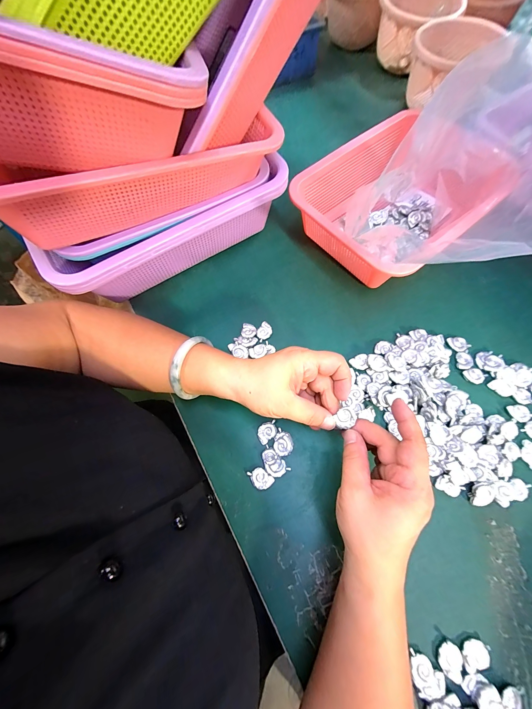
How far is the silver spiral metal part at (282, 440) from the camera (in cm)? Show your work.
Edge pixels: (279, 428), (279, 456)
Real size ≈ 3.1 cm
Size in pixels = 456 - 428 = 28 px
Focal length ≈ 260 px
Depth = focal length · real size / size in pixels = 260 · 3.1 / 28 = 28.8 cm
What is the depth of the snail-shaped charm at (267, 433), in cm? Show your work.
Edge pixels: (258, 440), (275, 425)
Real size ≈ 2.4 cm
Size in pixels = √((275 - 258)² + (440 - 425)²) = 23 px
Depth = focal length · real size / size in pixels = 260 · 2.4 / 23 = 27.1 cm
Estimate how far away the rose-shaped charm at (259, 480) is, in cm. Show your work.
Edge pixels: (248, 471), (266, 489)
Real size ≈ 2.7 cm
Size in pixels = √((266 - 248)² + (489 - 471)²) = 25 px
Depth = focal length · real size / size in pixels = 260 · 2.7 / 25 = 28.1 cm
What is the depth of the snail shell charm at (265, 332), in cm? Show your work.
Edge pixels: (270, 325), (259, 339)
Real size ≈ 2.3 cm
Size in pixels = √((270 - 259)² + (339 - 325)²) = 18 px
Depth = focal length · real size / size in pixels = 260 · 2.3 / 18 = 33.2 cm
